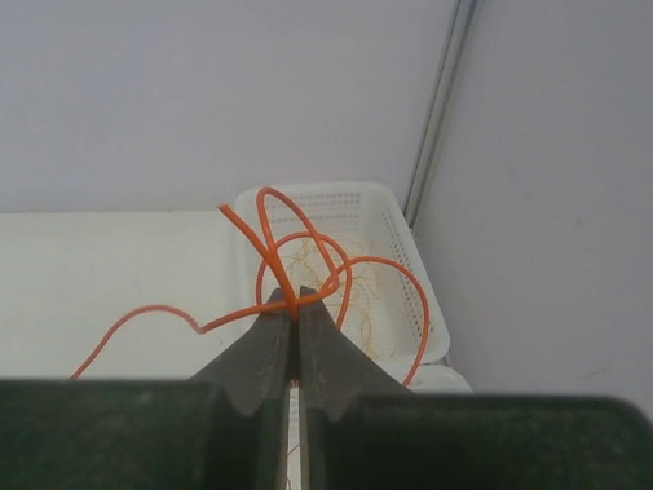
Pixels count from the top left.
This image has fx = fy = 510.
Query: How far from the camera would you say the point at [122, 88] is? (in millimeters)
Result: Somewhere near 744 mm.
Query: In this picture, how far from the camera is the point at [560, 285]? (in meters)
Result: The depth is 0.524 m.
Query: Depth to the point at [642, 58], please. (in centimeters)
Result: Looks like 41.5 cm.
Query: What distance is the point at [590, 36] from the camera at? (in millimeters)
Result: Close to 473 mm.
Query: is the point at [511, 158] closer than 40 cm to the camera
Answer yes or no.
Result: No.
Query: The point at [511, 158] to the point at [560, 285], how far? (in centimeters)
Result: 17.1 cm
